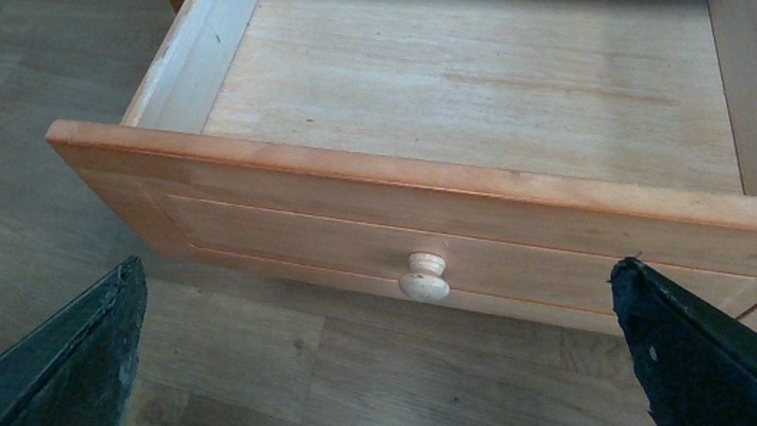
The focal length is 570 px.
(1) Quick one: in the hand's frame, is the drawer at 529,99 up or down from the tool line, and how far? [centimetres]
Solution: down by 9.2
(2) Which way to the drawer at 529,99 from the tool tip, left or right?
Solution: right
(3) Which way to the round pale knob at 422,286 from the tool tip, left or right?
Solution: right
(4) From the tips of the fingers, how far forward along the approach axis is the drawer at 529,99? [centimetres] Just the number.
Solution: 26.1
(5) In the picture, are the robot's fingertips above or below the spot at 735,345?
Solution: above
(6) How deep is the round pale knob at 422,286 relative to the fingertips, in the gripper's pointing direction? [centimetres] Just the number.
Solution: 12.4
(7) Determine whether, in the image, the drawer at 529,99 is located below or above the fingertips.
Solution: above
